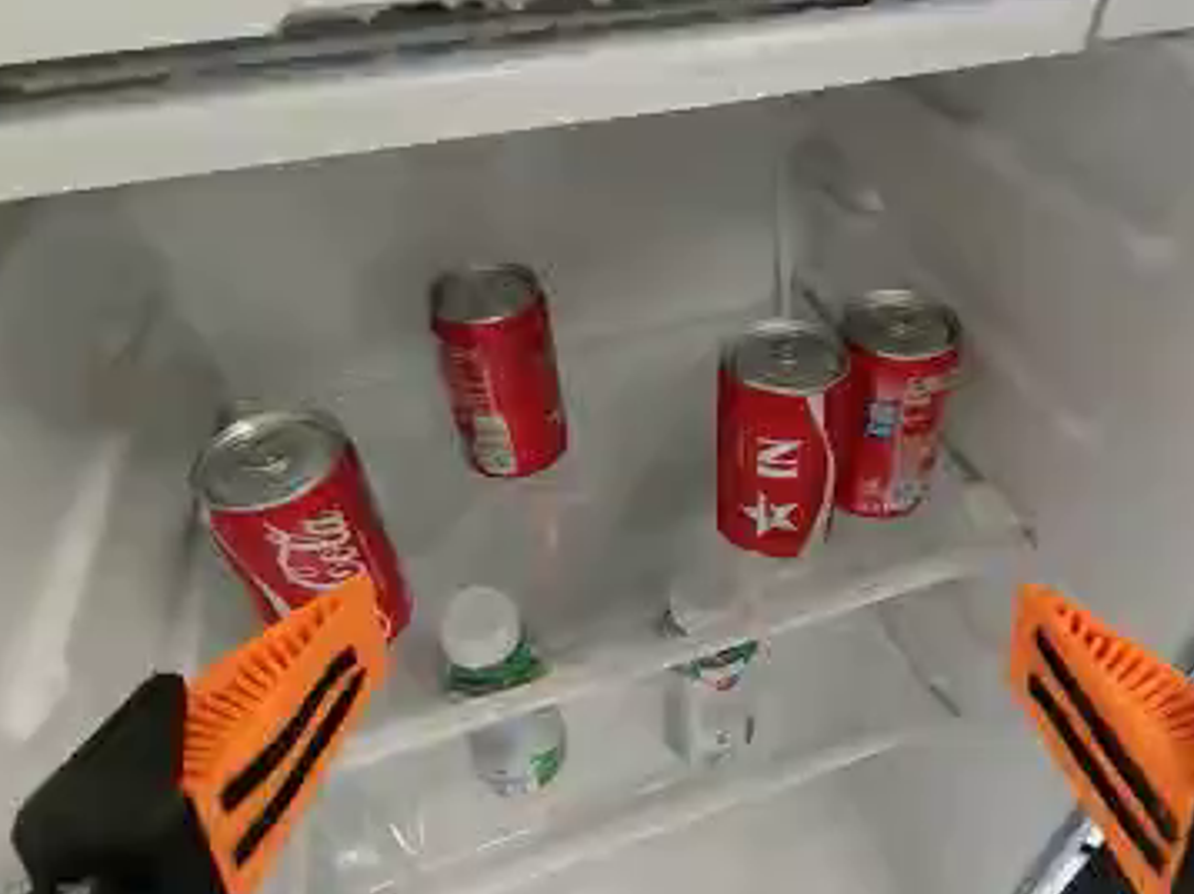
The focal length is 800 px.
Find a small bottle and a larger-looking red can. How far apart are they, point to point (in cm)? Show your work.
Small bottle: pixel (518, 755), depth ~ 45.4 cm
Larger-looking red can: pixel (778, 378), depth ~ 32.7 cm
Offset across the image ~ 24.7 cm
Depth offset = 45.4 - 32.7 = 12.7 cm
Straight-line distance = sqrt(offset across the image**2 + depth offset**2) = sqrt(24.7**2 + 12.7**2) = 27.8 cm
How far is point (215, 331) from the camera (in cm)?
46.7
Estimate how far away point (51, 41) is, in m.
0.147
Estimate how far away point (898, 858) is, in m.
0.623
